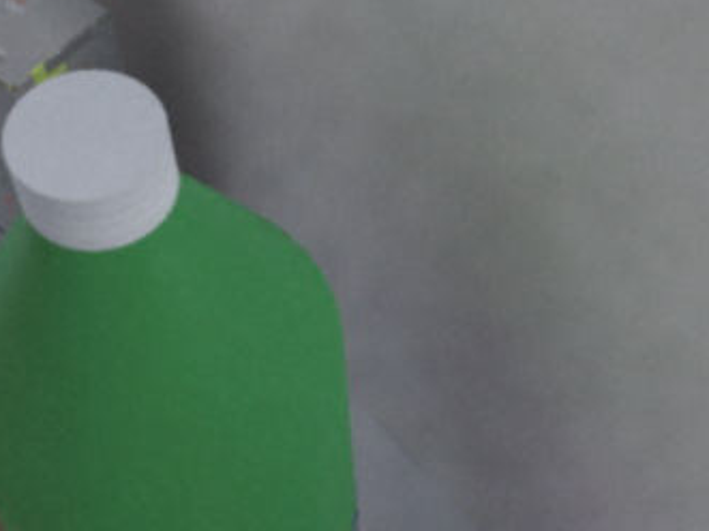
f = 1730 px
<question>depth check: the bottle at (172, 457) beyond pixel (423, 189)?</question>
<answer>no</answer>
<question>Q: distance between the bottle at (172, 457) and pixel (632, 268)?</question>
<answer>distance from the bottle at (172, 457) to pixel (632, 268) is roughly 12.0 cm</answer>
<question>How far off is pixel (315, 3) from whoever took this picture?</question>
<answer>Along the camera's viewing axis, pixel (315, 3) is 46.7 cm out.</answer>
